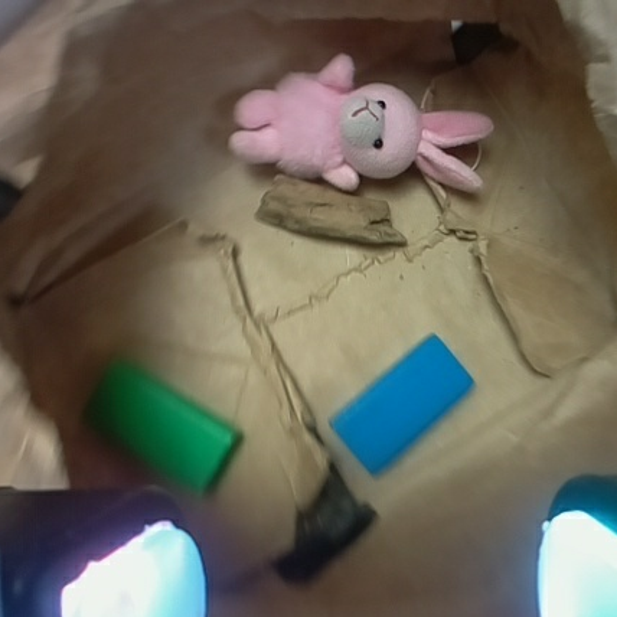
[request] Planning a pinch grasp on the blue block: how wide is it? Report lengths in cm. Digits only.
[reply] 3.1
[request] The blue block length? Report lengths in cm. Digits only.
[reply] 6.2
